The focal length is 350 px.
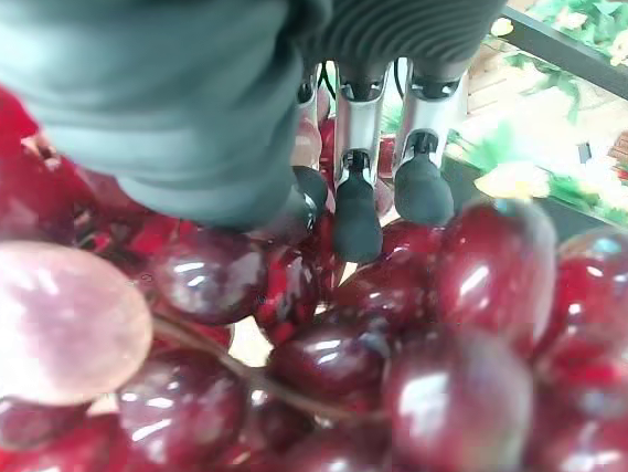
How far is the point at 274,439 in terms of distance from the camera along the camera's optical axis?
0.233 feet

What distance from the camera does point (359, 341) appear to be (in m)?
0.072

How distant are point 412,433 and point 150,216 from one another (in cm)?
7.6

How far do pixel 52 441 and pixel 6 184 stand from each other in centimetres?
5.2

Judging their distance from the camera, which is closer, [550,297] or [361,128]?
[550,297]

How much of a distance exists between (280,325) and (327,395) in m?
0.018

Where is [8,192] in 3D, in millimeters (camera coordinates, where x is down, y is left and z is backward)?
(-9, 63, -70)

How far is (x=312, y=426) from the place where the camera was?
0.071 meters

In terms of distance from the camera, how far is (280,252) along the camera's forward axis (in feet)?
0.280

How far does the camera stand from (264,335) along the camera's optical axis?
85 mm

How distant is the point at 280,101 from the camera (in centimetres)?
6.5

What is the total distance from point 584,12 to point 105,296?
964 millimetres

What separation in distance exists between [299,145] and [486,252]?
0.299 feet

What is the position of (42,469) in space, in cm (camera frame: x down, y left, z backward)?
(4.3, 5.1, -6.1)

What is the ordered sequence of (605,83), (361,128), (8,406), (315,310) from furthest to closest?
(605,83), (361,128), (315,310), (8,406)

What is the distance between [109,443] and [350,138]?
12.0cm

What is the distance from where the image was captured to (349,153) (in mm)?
141

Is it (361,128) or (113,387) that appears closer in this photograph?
(113,387)

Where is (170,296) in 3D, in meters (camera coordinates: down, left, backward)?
(0.013, 0.030, -0.072)

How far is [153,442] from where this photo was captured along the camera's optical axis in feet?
0.212

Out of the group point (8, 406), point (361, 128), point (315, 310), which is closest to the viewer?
point (8, 406)

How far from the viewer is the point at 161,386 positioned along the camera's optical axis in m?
0.066
